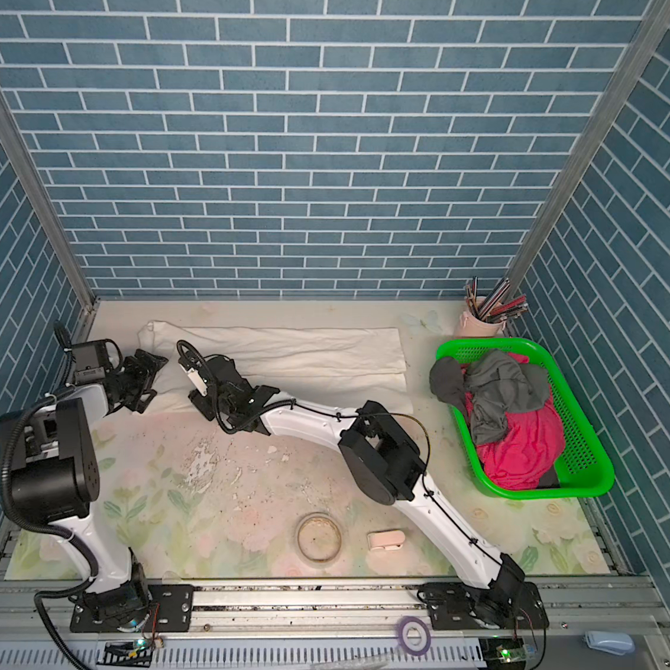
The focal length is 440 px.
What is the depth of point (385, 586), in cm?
78.9
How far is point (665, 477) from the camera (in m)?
0.749
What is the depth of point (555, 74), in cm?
83.1
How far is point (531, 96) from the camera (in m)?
0.856
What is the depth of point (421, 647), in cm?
71.5
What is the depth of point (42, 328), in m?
1.051
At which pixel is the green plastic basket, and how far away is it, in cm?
(588, 470), 86.3 cm
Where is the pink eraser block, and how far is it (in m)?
(378, 540), 0.809 m
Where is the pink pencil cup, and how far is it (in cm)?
(468, 326), 106.4 cm
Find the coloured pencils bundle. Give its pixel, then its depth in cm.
(495, 304), 107.2 cm
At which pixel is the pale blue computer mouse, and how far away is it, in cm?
(614, 642), 70.6 cm
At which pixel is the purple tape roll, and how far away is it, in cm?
(405, 624), 73.0 cm
